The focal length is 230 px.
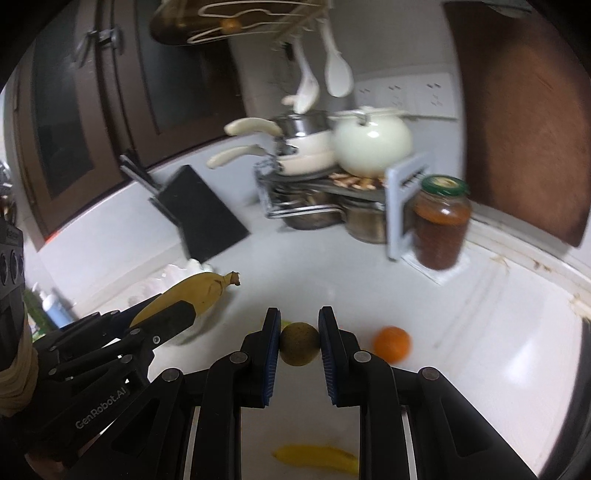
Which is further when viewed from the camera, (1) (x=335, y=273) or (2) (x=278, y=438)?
(1) (x=335, y=273)

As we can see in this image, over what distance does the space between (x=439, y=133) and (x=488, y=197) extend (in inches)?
6.12

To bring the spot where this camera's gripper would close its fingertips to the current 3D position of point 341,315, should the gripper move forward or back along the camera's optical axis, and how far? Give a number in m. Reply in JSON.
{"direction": "forward", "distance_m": 0.188}

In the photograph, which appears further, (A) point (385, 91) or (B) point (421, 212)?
(A) point (385, 91)

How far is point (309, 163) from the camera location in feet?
1.508

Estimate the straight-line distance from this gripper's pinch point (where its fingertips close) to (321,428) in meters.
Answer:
0.163

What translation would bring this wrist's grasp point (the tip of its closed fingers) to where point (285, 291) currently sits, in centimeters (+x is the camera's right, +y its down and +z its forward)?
(-2.4, 2.7, 25.8)

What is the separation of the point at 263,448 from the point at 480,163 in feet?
1.687

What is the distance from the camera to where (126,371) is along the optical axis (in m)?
0.064

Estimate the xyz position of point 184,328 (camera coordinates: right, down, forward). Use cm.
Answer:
(-7.6, 5.0, 13.3)

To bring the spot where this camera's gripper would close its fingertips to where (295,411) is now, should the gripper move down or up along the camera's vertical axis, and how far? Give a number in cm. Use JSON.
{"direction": "down", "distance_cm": 14.1}

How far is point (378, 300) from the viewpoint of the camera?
0.325 m

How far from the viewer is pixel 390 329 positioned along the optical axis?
237 mm

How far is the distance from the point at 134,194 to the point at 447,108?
72.0 cm

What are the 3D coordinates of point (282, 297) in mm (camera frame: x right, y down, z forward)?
(-27, 73, 376)

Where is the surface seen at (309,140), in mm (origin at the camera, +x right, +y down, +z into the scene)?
(22, -241, 444)

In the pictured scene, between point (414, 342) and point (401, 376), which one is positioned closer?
point (401, 376)

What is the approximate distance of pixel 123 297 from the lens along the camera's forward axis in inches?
18.66

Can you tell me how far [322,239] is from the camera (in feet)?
1.638

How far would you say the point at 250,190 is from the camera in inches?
25.29

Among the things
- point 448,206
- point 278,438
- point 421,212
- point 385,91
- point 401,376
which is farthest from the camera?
point 385,91

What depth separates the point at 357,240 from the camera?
1.533 ft

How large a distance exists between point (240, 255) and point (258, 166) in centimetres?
23.7

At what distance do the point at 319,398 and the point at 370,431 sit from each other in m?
0.213

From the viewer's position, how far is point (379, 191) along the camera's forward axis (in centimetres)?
34.2

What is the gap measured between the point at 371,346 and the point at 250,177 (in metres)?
0.548

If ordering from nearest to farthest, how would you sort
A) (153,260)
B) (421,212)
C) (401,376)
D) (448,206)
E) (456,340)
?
(401,376) < (456,340) < (448,206) < (421,212) < (153,260)
